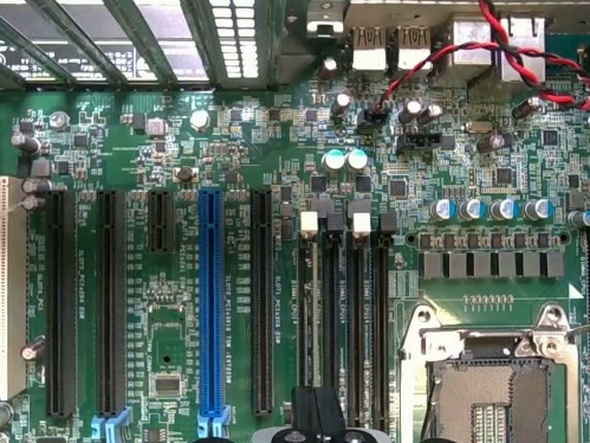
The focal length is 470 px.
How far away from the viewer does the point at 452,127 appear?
7.92 inches

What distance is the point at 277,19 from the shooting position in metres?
0.14

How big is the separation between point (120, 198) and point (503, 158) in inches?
6.44

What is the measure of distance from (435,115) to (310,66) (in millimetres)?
56

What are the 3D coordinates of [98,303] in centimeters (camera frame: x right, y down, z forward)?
(-8.1, 3.4, 18.9)

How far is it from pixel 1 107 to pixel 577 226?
249 millimetres

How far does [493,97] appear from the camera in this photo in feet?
0.64

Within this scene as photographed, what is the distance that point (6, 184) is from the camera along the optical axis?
17.4cm

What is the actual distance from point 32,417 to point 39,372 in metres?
0.02

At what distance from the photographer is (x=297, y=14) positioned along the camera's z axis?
17.1 centimetres

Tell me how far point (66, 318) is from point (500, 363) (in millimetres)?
182

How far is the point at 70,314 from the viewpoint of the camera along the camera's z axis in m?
0.19

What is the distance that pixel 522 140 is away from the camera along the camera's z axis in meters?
0.20

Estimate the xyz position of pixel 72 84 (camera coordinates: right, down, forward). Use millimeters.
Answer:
(-92, -56, 189)

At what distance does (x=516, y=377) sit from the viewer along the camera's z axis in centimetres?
19.7

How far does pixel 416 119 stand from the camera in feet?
0.64

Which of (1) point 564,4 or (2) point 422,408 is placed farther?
(2) point 422,408

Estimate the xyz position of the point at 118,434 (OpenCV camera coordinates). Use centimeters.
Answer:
(-6.9, 8.4, 17.9)

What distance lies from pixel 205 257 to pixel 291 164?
0.05m

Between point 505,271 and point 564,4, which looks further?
point 505,271
